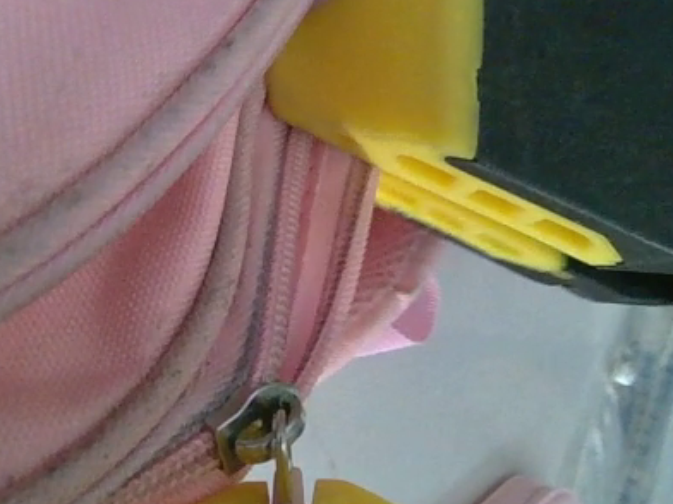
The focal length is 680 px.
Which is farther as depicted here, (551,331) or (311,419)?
(551,331)

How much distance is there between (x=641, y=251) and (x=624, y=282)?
0.081 ft

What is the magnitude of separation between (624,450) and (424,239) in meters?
0.29

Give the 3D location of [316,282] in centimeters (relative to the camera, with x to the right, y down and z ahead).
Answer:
(-0.4, 0.5, 11.9)

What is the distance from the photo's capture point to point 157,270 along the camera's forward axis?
0.10 meters

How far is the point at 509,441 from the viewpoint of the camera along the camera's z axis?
12.23 inches

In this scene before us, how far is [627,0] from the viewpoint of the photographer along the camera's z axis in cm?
9.8

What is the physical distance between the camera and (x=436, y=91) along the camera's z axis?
10.0cm

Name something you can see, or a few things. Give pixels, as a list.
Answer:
- metal slider (256, 429)

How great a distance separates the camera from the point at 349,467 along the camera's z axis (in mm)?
248

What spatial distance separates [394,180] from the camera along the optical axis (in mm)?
124

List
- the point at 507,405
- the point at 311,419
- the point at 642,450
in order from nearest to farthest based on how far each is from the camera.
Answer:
the point at 311,419, the point at 507,405, the point at 642,450

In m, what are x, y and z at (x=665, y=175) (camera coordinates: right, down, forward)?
(0.045, -0.011, 0.097)

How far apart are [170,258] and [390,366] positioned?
171 mm

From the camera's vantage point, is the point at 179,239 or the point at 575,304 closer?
the point at 179,239

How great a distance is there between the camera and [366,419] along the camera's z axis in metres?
0.25

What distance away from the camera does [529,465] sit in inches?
12.69

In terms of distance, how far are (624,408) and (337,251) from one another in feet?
1.03
